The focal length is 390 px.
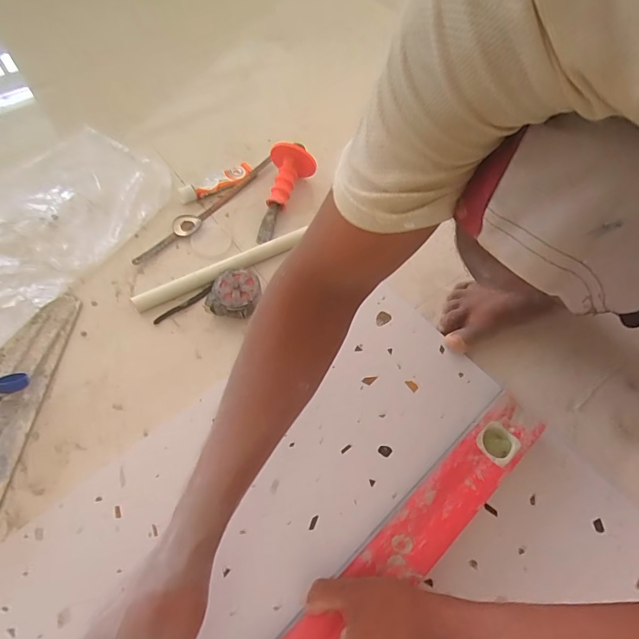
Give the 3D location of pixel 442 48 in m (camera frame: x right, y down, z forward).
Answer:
(0.056, -0.123, 0.177)

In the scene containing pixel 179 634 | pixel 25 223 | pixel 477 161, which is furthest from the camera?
pixel 25 223

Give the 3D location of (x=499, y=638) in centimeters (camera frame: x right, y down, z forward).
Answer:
(12.9, 22.9, 28.1)

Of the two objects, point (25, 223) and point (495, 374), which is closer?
point (495, 374)

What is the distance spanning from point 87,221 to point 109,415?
0.313 m

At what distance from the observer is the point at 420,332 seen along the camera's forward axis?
545 mm

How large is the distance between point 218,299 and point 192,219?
0.172 metres

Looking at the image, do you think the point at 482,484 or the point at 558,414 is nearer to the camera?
the point at 482,484

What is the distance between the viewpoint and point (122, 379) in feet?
1.607

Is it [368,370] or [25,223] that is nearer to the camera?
[368,370]

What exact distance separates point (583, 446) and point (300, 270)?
1.398 feet

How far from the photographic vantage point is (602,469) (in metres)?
0.464

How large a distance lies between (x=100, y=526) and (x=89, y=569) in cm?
3.8

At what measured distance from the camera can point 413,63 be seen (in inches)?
7.57

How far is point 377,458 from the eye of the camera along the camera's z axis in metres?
0.457

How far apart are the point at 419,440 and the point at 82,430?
1.300 feet

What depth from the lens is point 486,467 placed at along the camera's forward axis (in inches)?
17.08

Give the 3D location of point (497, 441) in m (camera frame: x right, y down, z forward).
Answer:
(0.207, 0.142, 0.456)

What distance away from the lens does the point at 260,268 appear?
584 mm

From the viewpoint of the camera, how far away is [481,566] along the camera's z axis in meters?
0.409

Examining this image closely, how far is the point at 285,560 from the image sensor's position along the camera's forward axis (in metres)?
0.401

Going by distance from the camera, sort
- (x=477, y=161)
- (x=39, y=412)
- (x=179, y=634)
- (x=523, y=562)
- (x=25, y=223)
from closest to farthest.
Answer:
(x=477, y=161) → (x=179, y=634) → (x=523, y=562) → (x=39, y=412) → (x=25, y=223)

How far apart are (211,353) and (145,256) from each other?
0.604 feet
